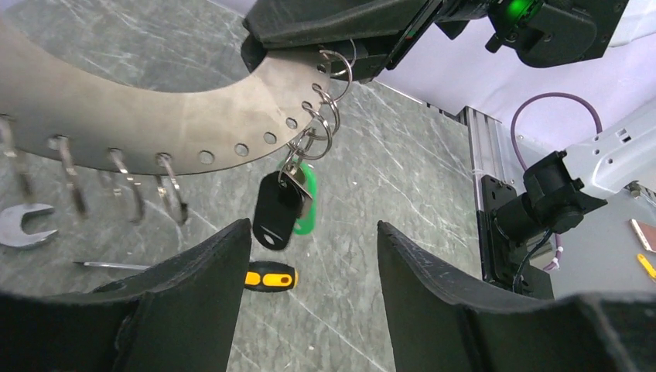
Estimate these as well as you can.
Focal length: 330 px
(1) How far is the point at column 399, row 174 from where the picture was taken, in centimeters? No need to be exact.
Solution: 52 cm.
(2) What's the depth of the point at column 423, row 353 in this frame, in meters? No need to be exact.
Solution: 0.08 m.
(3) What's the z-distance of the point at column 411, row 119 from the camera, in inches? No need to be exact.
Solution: 24 in.
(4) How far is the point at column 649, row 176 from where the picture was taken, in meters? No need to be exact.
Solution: 0.37 m.
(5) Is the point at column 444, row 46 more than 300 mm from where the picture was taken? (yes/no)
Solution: Yes.
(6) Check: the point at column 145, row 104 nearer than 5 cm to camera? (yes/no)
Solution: No.
